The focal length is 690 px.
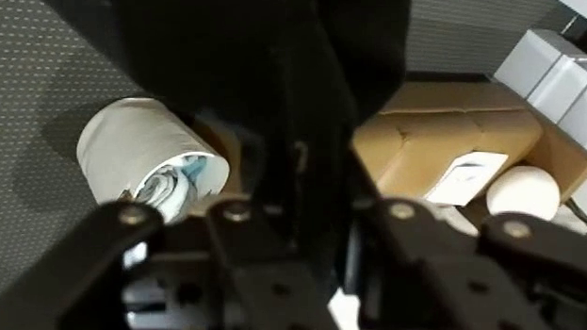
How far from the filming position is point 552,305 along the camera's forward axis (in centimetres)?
12.9

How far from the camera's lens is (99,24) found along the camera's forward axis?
152 mm

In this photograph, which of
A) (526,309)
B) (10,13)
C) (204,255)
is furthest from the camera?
(10,13)

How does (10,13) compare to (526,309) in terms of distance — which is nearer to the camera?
(526,309)

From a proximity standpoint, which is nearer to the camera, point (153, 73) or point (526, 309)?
point (526, 309)

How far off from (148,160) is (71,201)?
523 mm

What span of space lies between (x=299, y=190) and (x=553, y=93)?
3.798m

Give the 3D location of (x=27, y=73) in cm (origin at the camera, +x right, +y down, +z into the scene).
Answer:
(-72.5, -25.0, 179.5)

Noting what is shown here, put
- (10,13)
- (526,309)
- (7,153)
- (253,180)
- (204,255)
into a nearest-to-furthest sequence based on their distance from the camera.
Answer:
(526,309)
(204,255)
(253,180)
(10,13)
(7,153)

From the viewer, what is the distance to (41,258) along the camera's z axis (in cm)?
10.7

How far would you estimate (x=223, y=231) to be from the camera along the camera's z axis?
122 millimetres

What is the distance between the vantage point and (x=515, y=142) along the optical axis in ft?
11.193

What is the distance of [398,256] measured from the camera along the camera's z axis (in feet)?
0.406

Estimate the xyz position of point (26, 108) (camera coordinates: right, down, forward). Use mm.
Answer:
(-761, -159, 1883)

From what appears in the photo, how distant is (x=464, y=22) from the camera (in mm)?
3235

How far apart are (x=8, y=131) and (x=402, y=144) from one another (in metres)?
1.456

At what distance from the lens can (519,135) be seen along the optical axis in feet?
11.152

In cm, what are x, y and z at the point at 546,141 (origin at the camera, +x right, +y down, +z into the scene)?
(121.7, -12.3, 363.6)

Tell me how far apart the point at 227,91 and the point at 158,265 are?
0.178ft

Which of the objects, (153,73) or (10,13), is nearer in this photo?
(153,73)

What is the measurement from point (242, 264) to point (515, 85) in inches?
153.49

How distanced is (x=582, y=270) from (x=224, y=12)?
3.35 inches

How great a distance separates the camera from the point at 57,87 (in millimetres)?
1896
